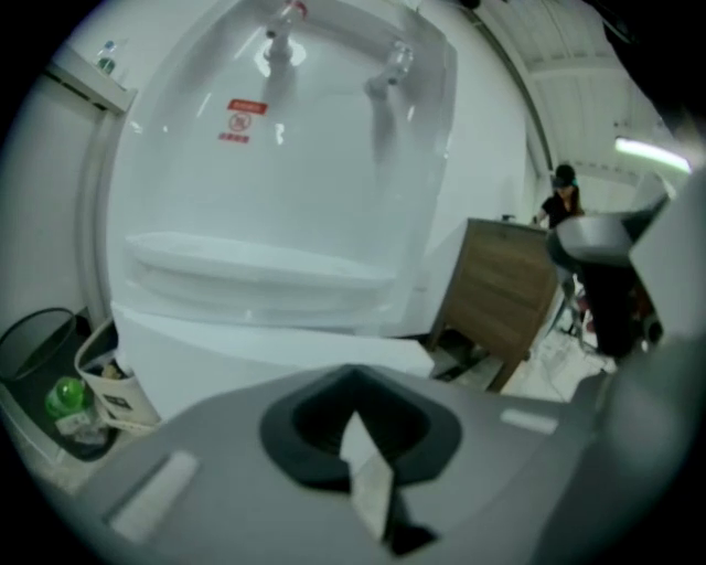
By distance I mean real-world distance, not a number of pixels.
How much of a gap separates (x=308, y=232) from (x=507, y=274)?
79.0cm

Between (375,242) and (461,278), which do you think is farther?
(461,278)

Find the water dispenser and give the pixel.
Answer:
(286, 210)

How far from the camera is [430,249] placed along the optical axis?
685mm

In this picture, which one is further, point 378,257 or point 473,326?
point 473,326

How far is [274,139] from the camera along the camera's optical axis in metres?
0.11

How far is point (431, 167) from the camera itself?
148 mm

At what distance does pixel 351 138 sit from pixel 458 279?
0.83 metres

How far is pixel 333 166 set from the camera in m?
0.14

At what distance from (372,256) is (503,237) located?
756mm

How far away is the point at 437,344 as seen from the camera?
0.85 m

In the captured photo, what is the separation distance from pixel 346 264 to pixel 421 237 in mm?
85

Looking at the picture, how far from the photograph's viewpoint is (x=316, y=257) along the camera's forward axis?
0.15 meters

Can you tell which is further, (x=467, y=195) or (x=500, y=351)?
(x=467, y=195)

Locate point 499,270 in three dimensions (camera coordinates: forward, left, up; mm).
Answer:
(585, -618, 47)

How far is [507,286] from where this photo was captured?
1.794ft

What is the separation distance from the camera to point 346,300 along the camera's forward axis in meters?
0.15

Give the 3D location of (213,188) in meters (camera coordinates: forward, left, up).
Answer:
(0.100, 0.116, 0.076)
